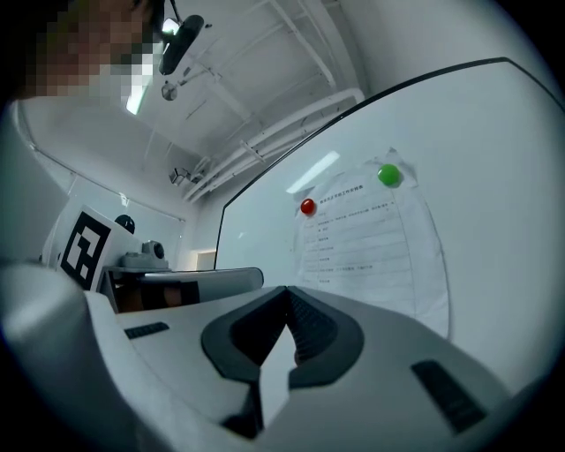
Q: the depth at point (166, 238)?
1. 8.8 m
2. 4.2 m
3. 2.0 m
A: 3
Q: From where this photo was taken, how far away is point (235, 189)?
1. 2.1 m
2. 1.0 m
A: 1
Q: How far off is point (177, 162) from whoever took this picture?
1. 1.1 m
2. 0.5 m
3. 2.3 m
4. 0.2 m
A: 3
Q: Range to point (315, 154)?
1. 1.6 m
2. 0.3 m
3. 0.5 m
4. 0.9 m
A: 2
